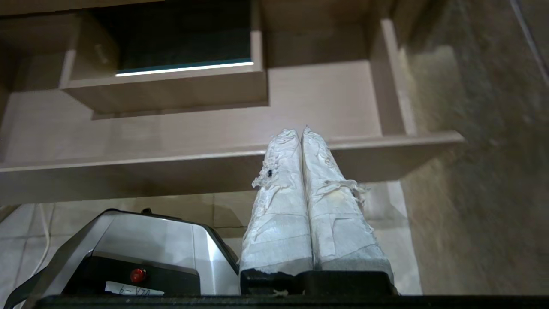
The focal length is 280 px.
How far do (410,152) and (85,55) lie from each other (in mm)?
703

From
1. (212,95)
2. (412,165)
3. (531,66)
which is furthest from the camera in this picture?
(212,95)

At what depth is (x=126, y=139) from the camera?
0.647 m

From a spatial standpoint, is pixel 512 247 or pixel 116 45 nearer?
pixel 512 247

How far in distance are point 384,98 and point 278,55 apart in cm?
28.4

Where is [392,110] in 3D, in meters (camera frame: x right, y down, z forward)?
(0.227, -0.091, 0.538)

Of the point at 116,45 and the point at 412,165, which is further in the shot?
the point at 116,45

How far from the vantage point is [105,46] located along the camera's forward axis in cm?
68.1

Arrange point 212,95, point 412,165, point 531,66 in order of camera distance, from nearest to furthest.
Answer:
point 531,66
point 412,165
point 212,95

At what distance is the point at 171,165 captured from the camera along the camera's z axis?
419mm

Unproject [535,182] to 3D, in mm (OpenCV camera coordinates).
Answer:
(342, 33, 359)

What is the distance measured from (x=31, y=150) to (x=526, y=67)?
973 mm

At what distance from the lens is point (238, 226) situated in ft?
2.655

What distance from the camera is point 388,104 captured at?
21.72 inches

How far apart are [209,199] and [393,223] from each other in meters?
0.549

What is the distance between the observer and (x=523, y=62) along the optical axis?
1.201ft

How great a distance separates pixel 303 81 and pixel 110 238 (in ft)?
1.820

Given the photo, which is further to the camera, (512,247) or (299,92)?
(299,92)

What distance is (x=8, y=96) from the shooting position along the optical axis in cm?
70.0

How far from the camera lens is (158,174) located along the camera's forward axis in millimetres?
461

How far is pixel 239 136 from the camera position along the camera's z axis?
0.627 meters

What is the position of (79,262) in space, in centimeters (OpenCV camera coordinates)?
(-41.5, 22.1, 57.3)

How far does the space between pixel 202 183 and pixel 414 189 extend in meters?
0.550
